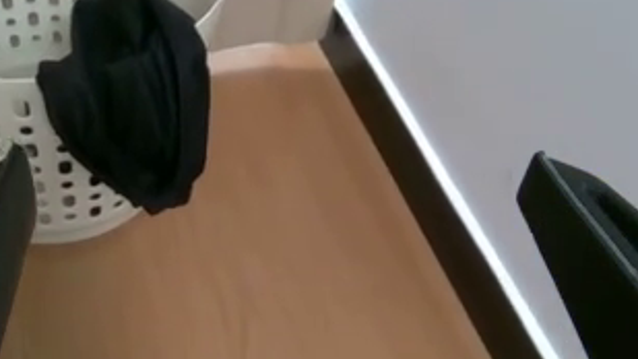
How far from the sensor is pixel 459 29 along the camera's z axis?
2.830 feet

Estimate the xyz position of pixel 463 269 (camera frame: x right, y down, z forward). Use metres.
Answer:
(0.189, 0.121, 0.926)

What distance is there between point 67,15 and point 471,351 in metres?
0.73

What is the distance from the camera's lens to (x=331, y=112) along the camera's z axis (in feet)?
3.63

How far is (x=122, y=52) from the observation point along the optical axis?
24.41 inches

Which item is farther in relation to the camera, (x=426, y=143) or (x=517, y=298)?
(x=426, y=143)

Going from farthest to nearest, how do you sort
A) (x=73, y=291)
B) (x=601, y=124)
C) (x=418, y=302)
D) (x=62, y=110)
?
(x=418, y=302) → (x=73, y=291) → (x=601, y=124) → (x=62, y=110)

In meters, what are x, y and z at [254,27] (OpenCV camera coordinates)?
(-0.106, -0.247, 1.106)

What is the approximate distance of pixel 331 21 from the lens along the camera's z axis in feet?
3.74

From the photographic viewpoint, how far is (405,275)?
94.2cm

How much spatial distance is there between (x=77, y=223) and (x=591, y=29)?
1.973 feet

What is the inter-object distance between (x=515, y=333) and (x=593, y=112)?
0.30 m

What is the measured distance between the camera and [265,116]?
1.07 m

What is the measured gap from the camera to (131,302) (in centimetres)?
82.5

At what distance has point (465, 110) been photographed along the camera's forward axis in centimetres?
88.0

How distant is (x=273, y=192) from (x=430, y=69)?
0.900 ft

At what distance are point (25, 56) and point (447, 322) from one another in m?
0.72

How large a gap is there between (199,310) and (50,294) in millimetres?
189

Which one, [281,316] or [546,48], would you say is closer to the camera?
[546,48]

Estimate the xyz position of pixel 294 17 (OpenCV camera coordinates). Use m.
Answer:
(-0.043, -0.262, 1.109)

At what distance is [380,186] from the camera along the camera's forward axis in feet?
3.39

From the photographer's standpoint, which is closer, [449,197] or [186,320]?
[186,320]

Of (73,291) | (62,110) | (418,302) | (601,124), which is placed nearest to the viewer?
(62,110)
